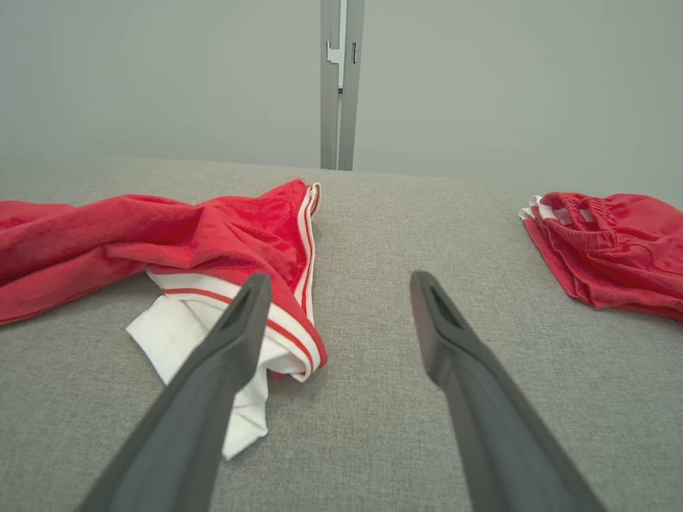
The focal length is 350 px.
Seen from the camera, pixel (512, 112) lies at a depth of 28.1 in.
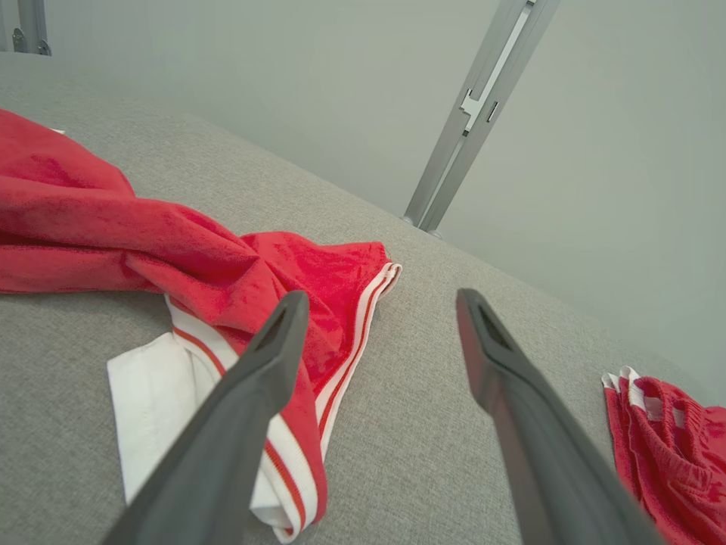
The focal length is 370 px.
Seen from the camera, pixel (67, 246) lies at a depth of 8.0 in.
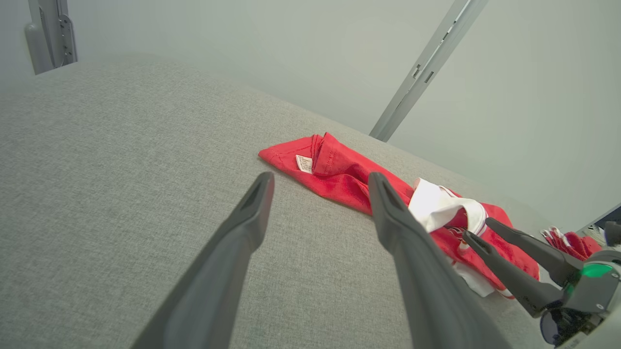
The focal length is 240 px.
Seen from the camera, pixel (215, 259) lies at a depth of 2.6 in.
